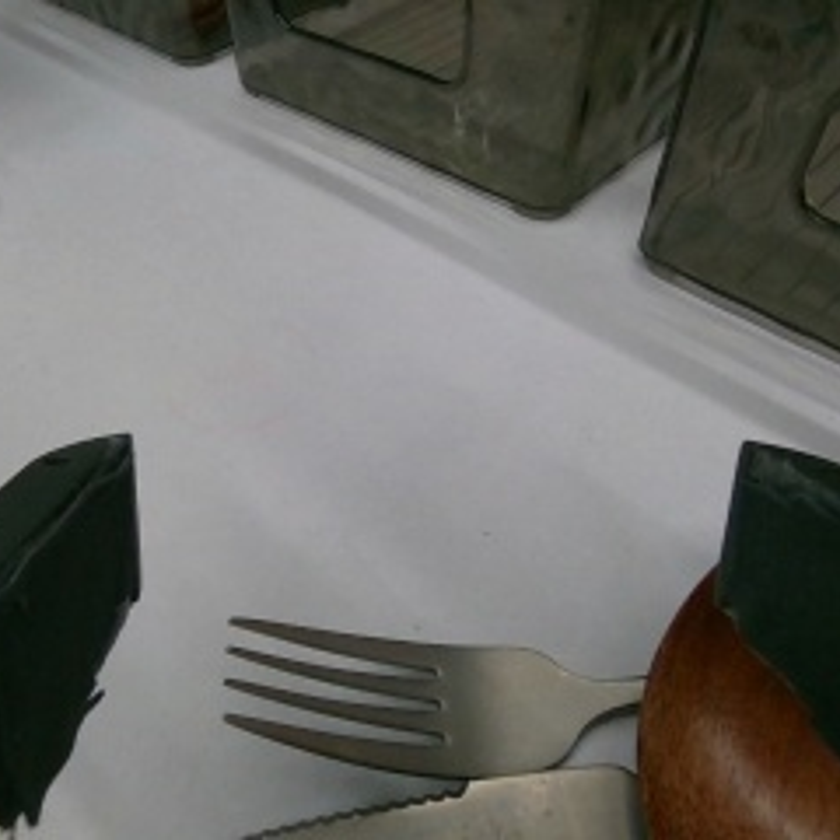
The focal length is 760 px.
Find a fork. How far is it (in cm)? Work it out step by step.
Position in the image: (498, 715)
Edge pixels: (424, 776), (438, 644)
Apparent span = sqrt((438 - 424)^2 + (776 - 644)^2) = 133 px
Real span: about 2.3 cm
Distance = focal length * real span / apparent span = 760 * 2.3 / 133 = 13.1 cm
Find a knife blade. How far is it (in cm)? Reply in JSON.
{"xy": [572, 803], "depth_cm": 12.1}
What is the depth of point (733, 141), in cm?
17.1
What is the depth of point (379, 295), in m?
0.210
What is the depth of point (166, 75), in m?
0.313
